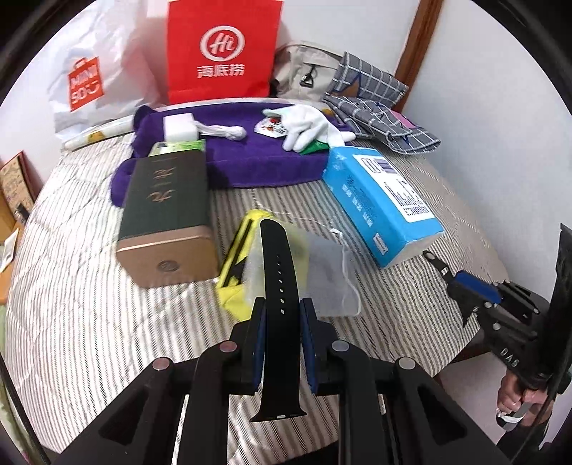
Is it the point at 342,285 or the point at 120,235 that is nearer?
the point at 120,235

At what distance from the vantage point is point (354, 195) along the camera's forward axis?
242 millimetres

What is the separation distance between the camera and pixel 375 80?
39.6cm

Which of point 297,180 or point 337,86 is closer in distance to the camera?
point 297,180

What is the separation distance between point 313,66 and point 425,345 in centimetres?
57.0

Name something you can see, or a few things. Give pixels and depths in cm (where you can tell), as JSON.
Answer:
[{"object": "purple towel", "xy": [250, 167], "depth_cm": 24.4}, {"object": "knotted white cord", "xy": [222, 132]}, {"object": "beige bag", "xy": [304, 72], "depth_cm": 39.2}, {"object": "blue tissue pack", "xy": [382, 204], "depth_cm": 20.7}, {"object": "white plastic Miniso bag", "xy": [89, 78]}, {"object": "red paper bag", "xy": [222, 49]}]

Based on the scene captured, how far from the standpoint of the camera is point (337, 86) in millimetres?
398

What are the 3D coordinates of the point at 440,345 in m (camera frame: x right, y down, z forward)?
(0.187, 0.115, 0.192)

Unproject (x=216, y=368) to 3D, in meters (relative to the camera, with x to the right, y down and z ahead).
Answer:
(-0.022, 0.040, 0.064)

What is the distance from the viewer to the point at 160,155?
18.6 centimetres

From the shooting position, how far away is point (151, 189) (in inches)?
6.21

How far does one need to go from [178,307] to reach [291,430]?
5.60 inches

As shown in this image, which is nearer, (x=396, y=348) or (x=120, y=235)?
(x=120, y=235)

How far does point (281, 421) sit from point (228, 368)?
117 millimetres

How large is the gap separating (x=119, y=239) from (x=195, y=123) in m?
0.246

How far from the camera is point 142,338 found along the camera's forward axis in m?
0.149

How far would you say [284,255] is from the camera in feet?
0.453

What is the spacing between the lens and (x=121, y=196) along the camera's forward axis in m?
0.206
